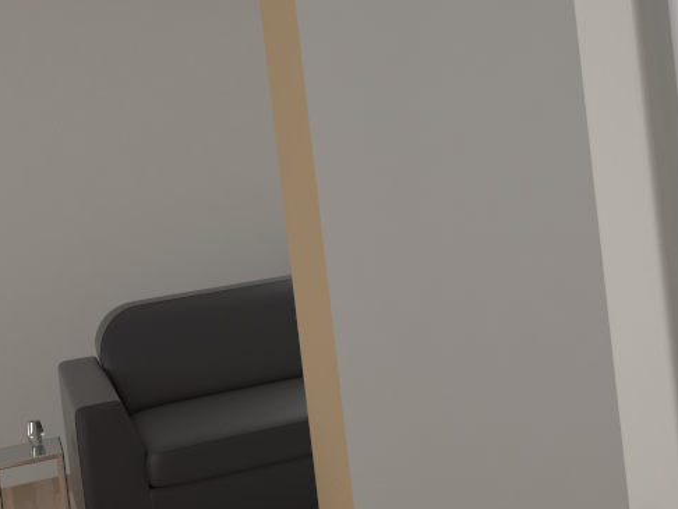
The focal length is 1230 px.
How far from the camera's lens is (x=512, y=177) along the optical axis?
2.09 meters

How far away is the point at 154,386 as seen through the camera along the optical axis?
16.2ft

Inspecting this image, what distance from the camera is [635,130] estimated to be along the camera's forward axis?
1.19 m

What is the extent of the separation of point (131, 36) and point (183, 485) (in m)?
2.32

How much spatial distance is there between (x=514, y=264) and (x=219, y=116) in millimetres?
4015

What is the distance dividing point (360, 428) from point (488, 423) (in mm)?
228

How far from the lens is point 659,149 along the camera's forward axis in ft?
3.87

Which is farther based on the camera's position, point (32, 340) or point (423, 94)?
point (32, 340)

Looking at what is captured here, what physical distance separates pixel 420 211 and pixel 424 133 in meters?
0.13

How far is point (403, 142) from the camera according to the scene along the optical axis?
203 cm

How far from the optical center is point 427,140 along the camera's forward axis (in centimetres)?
204

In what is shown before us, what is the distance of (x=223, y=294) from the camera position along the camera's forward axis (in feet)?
17.0

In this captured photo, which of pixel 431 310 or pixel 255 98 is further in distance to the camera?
pixel 255 98

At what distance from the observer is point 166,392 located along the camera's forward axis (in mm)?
4941

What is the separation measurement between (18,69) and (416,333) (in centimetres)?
408

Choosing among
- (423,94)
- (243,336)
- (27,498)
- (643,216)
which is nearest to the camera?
(643,216)

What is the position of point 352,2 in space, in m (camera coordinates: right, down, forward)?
(0.02, -0.41, 1.98)

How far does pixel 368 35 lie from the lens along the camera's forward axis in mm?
1996

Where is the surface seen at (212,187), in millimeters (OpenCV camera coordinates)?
(-602, -327, 5992)

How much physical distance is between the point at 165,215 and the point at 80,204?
1.28 ft

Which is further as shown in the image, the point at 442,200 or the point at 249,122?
the point at 249,122

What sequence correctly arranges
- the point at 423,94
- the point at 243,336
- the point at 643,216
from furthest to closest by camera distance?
the point at 243,336, the point at 423,94, the point at 643,216

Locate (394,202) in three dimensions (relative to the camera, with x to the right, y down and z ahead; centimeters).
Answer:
(9, -9, 204)
